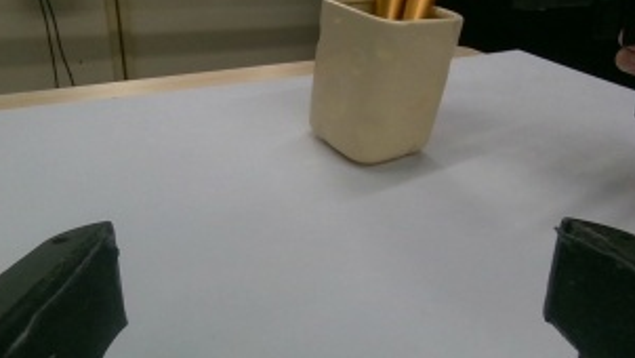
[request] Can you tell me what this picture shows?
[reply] Two dark gripper fingers frame a white tabletop, where a cream cup-like holder with gold-coloured sticks in it stands near the far edge.
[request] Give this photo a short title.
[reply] Cream holder on a white tabletop
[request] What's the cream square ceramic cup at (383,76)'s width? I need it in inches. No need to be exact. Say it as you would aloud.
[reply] Four inches
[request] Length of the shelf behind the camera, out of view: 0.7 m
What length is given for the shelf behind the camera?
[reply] 0.7 m
